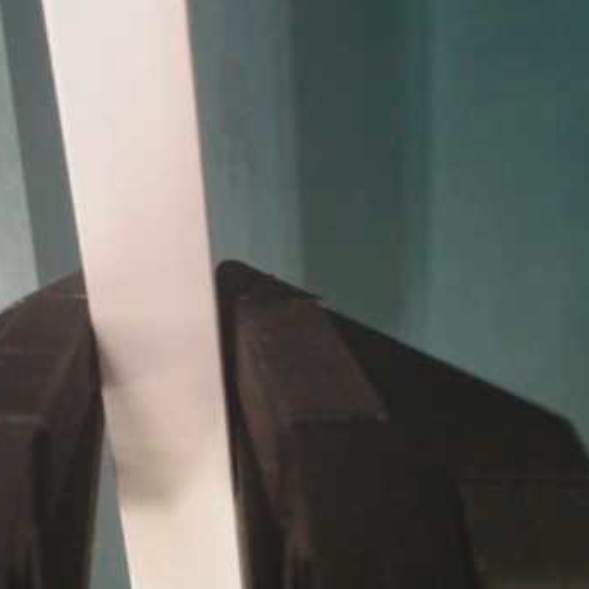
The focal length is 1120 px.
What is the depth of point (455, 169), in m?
0.274
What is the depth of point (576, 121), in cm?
26.7
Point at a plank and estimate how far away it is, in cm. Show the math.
Pixel: (109, 30)
Edges: (74, 212), (206, 199)
Size in pixels = √((206 - 74)² + (212 - 199)²) = 133 px
Actual size ≈ 1.5 cm
Depth = focal length · actual size / size in pixels = 1120 · 1.5 / 133 = 12.6 cm
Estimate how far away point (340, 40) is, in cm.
26.3
